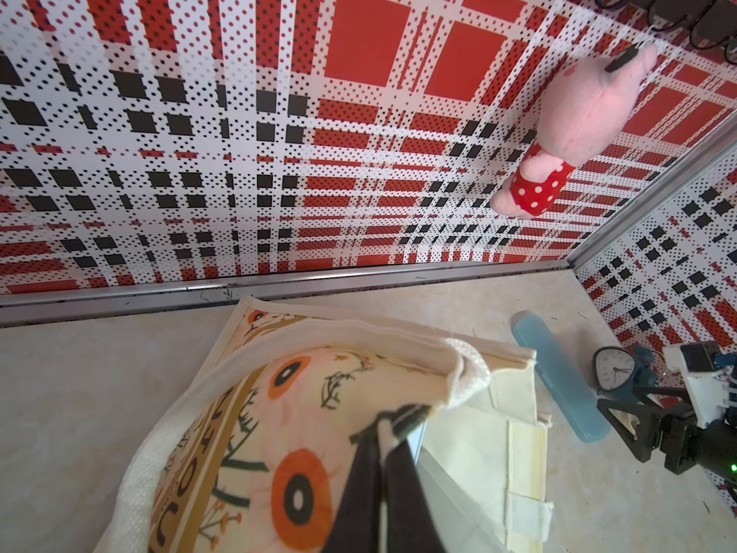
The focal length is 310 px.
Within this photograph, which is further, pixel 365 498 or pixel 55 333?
pixel 55 333

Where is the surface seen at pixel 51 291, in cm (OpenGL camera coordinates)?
(-43.2, -1.9, -44.2)

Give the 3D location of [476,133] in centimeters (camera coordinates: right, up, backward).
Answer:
(14.9, 18.4, -42.0)

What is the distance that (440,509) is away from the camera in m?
0.249

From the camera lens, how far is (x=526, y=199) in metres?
0.396

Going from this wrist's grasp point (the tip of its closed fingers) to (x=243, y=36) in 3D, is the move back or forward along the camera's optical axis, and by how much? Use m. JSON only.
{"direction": "forward", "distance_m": 0.168}

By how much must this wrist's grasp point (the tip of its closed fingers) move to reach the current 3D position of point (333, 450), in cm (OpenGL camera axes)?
(-1.6, -0.6, -1.2)

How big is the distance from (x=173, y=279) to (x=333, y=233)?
0.257 meters

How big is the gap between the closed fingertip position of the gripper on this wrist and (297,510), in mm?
37

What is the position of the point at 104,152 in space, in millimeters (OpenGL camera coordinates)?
(-259, 114, -316)

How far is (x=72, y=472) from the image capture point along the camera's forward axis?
336mm

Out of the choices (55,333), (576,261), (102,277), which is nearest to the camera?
(55,333)

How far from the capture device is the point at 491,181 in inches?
20.47

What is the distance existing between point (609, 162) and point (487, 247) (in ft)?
0.846

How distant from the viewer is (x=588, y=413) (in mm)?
521

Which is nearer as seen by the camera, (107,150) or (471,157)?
(107,150)

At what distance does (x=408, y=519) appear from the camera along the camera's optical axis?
6.2 cm

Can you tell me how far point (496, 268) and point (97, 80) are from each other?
0.691 m

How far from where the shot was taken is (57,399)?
0.364 meters

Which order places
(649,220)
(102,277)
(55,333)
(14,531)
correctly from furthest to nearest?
1. (649,220)
2. (102,277)
3. (55,333)
4. (14,531)

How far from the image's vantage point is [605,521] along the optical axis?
45.3 centimetres

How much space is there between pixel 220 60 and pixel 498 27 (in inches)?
10.59

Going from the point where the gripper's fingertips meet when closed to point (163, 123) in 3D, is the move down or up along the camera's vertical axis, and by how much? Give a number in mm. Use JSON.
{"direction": "up", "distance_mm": 188}

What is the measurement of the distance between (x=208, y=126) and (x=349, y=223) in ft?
0.791

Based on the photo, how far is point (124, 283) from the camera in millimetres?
475

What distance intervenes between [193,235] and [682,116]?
2.571ft
